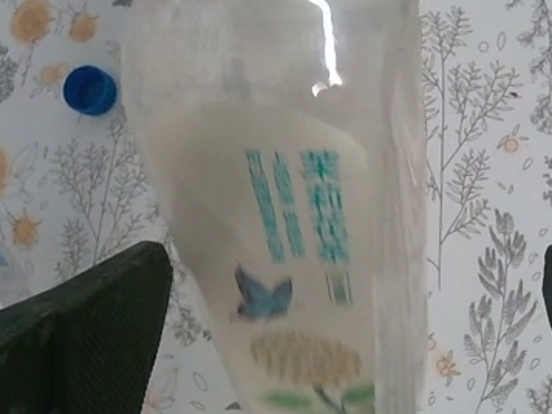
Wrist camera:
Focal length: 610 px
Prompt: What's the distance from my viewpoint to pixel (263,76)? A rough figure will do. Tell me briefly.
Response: Pixel (263,76) appears at a camera distance of 102mm.

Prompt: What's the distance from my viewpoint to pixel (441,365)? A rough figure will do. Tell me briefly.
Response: Pixel (441,365) appears at a camera distance of 335mm.

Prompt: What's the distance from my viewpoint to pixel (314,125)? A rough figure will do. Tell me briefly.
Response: Pixel (314,125) appears at a camera distance of 104mm.

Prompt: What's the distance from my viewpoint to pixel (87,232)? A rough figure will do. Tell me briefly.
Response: Pixel (87,232) appears at a camera distance of 397mm.

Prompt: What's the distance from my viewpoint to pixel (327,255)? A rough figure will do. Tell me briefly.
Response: Pixel (327,255) appears at a camera distance of 126mm.

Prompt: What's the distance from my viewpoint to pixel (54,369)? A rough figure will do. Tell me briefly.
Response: Pixel (54,369) appears at a camera distance of 101mm.

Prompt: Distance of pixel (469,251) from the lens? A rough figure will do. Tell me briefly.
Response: The range from the camera to pixel (469,251) is 338mm.

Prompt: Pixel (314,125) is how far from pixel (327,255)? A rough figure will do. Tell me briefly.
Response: The straight-line distance between pixel (327,255) and pixel (314,125) is 33mm.

